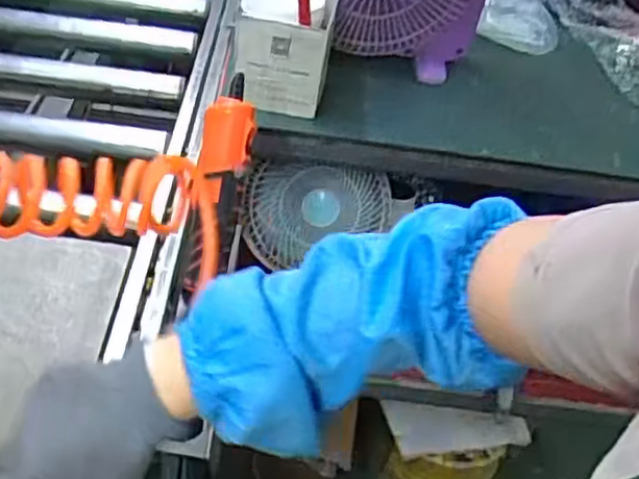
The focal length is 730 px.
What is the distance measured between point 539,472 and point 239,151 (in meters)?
1.11

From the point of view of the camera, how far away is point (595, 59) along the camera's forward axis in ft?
3.73

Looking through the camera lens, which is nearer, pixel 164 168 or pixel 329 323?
pixel 329 323

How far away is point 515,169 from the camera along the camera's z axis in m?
0.92

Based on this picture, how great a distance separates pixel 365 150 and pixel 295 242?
0.21m

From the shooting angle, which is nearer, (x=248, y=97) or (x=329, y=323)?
(x=329, y=323)

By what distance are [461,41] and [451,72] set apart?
4.6cm

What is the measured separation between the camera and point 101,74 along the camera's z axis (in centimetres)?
96.0

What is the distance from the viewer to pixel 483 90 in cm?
101.1

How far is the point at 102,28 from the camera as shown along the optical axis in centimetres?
106.8

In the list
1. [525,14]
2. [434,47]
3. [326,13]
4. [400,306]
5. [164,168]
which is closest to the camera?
[400,306]

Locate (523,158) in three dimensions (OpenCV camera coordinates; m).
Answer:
(0.241, -0.097, 0.914)

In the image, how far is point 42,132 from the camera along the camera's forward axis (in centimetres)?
85.5

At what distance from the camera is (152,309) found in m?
0.64

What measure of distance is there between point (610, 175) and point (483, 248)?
579mm

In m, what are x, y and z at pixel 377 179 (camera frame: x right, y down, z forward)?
(0.078, -0.083, 1.029)

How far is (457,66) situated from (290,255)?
1.141ft

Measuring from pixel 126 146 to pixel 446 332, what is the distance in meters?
0.58

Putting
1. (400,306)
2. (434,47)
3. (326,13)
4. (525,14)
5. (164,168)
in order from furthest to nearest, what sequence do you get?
(525,14)
(434,47)
(326,13)
(164,168)
(400,306)

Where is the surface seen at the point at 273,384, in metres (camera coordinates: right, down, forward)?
(-0.026, 0.080, 0.404)

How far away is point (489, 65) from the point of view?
106.6 centimetres

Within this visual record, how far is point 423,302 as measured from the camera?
0.40 meters
